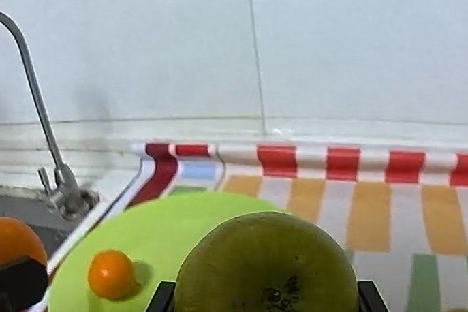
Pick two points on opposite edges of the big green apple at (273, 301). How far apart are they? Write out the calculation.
Actual size ≈ 4.4 cm
Endpoints: (174, 301), (357, 301)
Size in the image = 357 - 174 = 183 px
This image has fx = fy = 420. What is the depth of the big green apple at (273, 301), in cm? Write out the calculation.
Distance = focal length × actual size / size in the image = 420 × 4.4 / 183 = 10.1 cm
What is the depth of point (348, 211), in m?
0.401
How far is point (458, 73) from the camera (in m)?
0.378
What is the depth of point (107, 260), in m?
0.307
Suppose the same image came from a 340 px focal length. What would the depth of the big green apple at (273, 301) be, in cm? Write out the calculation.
Distance = focal length × actual size / size in the image = 340 × 4.4 / 183 = 8.2 cm
